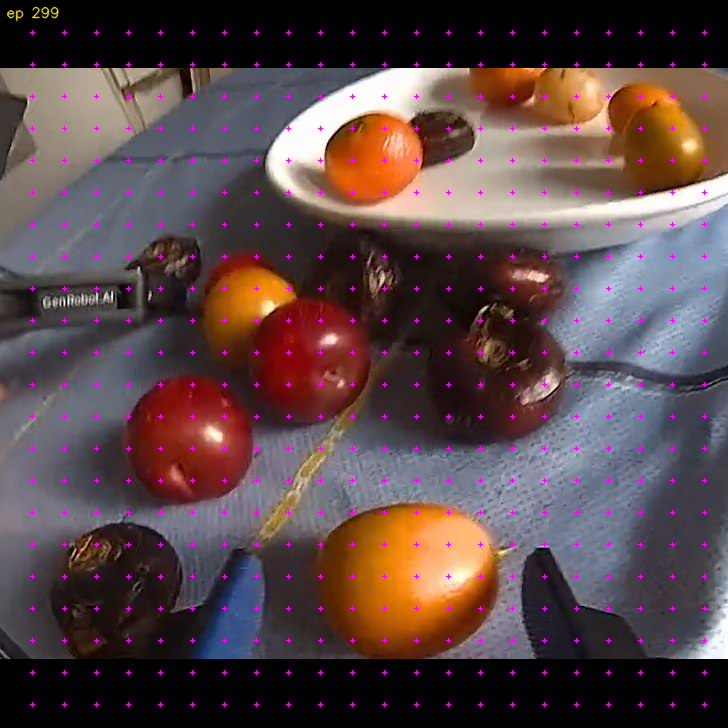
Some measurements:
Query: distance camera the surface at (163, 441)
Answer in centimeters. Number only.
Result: 16.4
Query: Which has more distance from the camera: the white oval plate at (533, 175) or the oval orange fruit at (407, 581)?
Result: white oval plate
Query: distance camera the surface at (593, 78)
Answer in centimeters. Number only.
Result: 28.1
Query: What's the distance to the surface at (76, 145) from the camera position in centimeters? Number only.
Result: 125.9
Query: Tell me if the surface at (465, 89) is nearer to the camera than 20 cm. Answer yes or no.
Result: No.
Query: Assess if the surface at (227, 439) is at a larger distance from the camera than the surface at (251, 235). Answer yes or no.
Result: No.
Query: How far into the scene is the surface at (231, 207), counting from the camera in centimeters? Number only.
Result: 34.7
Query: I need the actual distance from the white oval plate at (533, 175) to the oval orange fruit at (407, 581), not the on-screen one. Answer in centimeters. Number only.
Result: 21.3
